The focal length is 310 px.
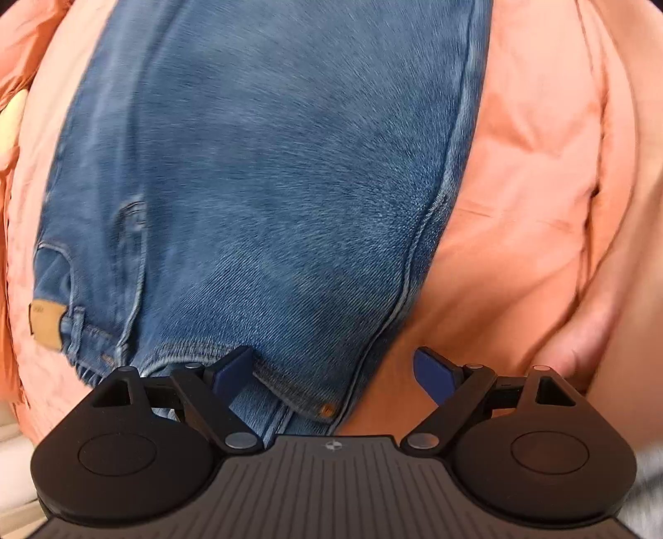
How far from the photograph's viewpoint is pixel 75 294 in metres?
0.21

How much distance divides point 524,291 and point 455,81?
10.4cm

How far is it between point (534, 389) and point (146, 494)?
10.1 cm

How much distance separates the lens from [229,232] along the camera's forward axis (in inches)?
6.32

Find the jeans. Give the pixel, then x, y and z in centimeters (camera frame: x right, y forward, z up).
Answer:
(257,174), at (-4.0, 15.2, 5.5)

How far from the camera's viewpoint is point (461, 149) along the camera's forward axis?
120 mm

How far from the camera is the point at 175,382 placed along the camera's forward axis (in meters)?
0.08

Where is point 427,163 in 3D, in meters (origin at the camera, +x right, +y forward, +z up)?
(0.043, 0.125, 0.051)

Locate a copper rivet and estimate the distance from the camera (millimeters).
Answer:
(327,409), 146 millimeters

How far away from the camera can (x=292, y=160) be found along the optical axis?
0.14m

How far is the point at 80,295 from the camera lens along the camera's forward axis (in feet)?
0.68

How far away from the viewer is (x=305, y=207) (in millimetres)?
146

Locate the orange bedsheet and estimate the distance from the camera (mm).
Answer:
(539, 187), 115 mm

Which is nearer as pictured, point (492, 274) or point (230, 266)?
point (492, 274)

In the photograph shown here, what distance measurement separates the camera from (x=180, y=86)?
0.532ft

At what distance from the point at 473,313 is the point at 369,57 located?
0.14 m

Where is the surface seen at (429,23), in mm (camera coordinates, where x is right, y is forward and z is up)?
(50, 112, 132)

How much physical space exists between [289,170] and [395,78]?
7.1 cm

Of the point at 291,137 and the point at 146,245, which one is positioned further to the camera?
the point at 146,245
